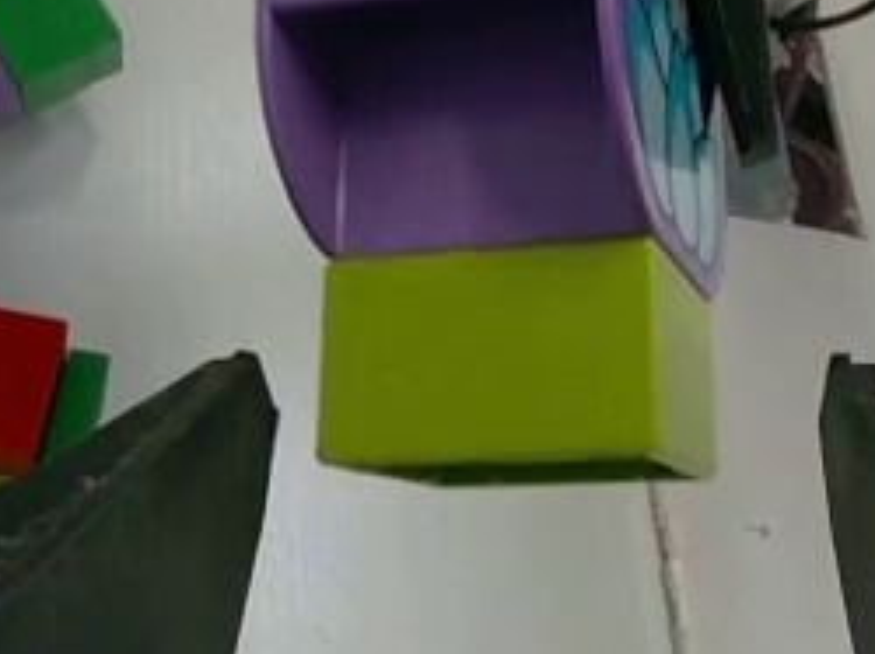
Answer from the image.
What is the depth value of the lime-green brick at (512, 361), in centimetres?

Roughly 12.1 centimetres.

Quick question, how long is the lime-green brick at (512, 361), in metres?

I make the lime-green brick at (512, 361) about 0.038 metres.

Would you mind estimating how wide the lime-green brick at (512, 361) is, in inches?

Best guess: 0.8 inches.

